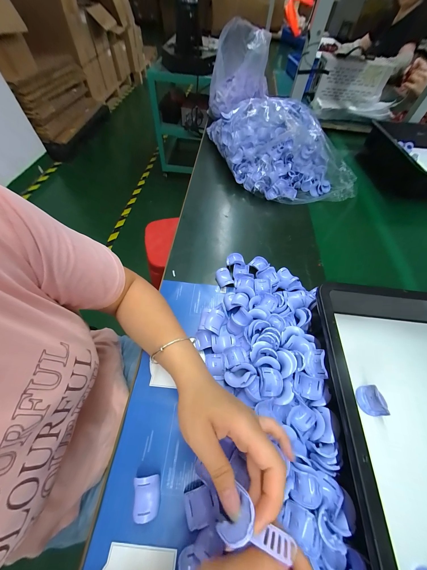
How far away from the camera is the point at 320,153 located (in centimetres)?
50.6

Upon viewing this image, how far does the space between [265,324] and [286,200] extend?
1.157 ft

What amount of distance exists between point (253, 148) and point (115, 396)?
0.635 meters

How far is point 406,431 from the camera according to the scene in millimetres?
297

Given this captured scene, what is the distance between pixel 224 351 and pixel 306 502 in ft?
0.596

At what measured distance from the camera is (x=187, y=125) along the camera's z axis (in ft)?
4.206

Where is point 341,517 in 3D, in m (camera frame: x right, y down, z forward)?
(0.136, 0.245, 0.210)

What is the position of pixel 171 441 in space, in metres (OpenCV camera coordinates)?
(-0.056, 0.206, 0.262)

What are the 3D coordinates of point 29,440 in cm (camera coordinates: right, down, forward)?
(-16.1, 13.6, 17.4)

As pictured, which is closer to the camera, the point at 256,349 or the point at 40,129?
the point at 256,349

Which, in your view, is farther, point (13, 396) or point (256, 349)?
point (256, 349)

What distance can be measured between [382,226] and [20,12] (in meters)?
2.566

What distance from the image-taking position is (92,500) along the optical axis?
30.5cm

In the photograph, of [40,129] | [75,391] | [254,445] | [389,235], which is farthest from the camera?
[40,129]

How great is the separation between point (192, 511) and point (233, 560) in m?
0.103

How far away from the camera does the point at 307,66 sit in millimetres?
544

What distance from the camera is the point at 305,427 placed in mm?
261

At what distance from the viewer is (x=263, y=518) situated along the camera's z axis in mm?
136

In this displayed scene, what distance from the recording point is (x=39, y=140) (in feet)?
5.301

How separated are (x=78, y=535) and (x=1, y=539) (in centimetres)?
25.8

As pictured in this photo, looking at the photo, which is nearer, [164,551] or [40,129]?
[164,551]

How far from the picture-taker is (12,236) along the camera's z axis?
16.2cm

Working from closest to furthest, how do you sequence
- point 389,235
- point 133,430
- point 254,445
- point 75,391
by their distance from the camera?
1. point 254,445
2. point 75,391
3. point 133,430
4. point 389,235
